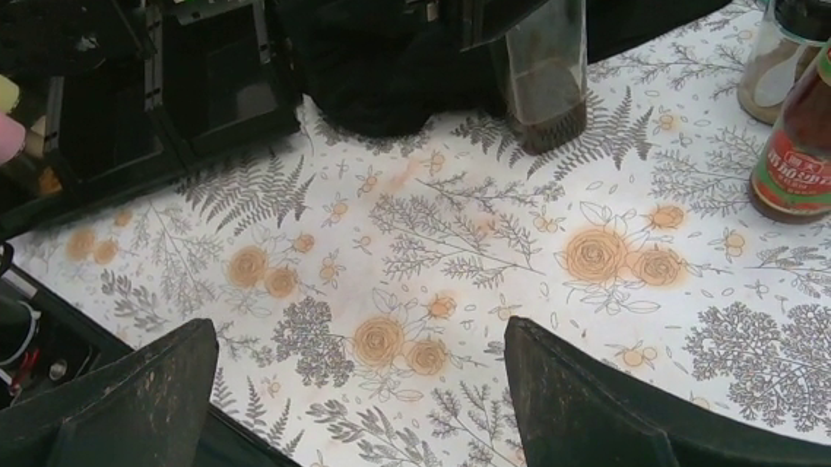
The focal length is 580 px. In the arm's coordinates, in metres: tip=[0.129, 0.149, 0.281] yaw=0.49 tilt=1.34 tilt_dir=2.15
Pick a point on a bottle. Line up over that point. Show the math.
Bottle: pixel (790, 180)
Spot straight below the gripper: (506, 458)
Error right in the picture ≈ 0.188 m
Error up in the picture ≈ 0.142 m
Picture right, in the arm's axes = (cos(yaw), sin(yaw)) = (cos(0.49), sin(0.49)) = (0.882, 0.471)
Picture up, in the arm's axes = (-sin(yaw), cos(yaw)) = (-0.471, 0.882)
Move = error right * picture right + error up * picture up = 0.188 * (0.882, 0.471) + 0.142 * (-0.471, 0.882) = (0.099, 0.214) m
New position = tip + move = (0.129, 0.149) + (0.099, 0.214) = (0.228, 0.363) m
Distance to move = sqrt(0.099^2 + 0.214^2) = 0.236 m
Lined up before the move (within 0.02 m)? 0.236 >= 0.02, so no
